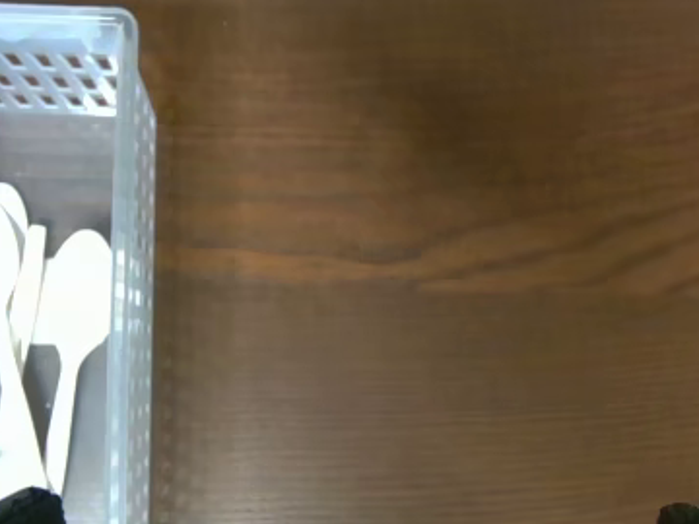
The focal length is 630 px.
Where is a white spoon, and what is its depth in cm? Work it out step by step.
Location: (72, 327)
Opposite edges: (47, 474), (89, 231)
Size in the image = sqrt((89 - 47)**2 + (474 - 231)**2) = 247 px
Real size ~ 12.8 cm
Distance = focal length * real size / size in the image = 630 * 12.8 / 247 = 32.6 cm
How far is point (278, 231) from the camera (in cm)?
34.7
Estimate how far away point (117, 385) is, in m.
0.252
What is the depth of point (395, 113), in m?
0.356
